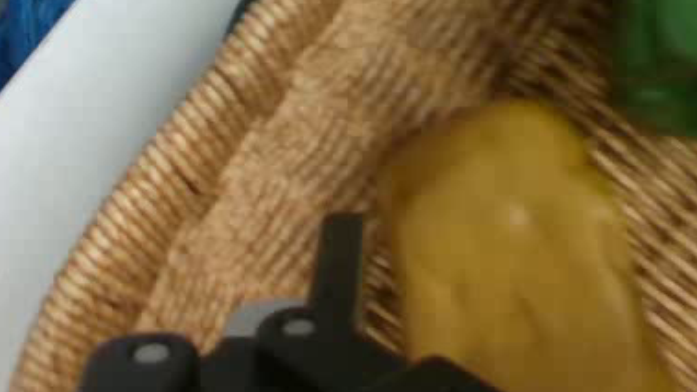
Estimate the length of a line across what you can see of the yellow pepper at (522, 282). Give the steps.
Real size ≈ 5.1 cm
Endpoints: (399, 323), (631, 246)
Size in pixels = sqrt((631 - 399)^2 + (323 - 246)^2) = 244 px
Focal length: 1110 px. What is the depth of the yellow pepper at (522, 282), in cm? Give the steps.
Depth = focal length * real size / size in pixels = 1110 * 5.1 / 244 = 23.2 cm
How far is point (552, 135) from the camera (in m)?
0.238
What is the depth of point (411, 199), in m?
0.236
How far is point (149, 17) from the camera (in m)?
0.318
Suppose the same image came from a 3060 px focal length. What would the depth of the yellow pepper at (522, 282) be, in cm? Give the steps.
Depth = focal length * real size / size in pixels = 3060 * 5.1 / 244 = 64.0 cm
